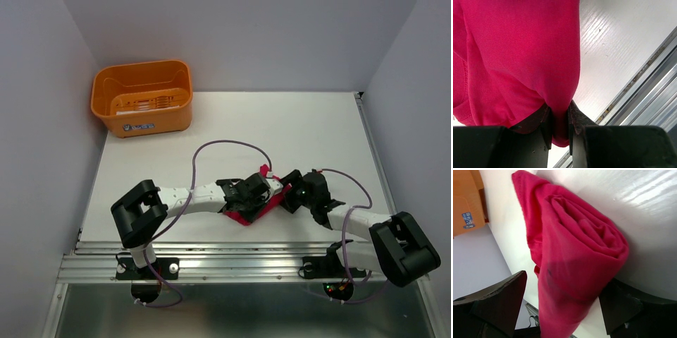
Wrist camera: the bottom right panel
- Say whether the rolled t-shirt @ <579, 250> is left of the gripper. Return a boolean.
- False
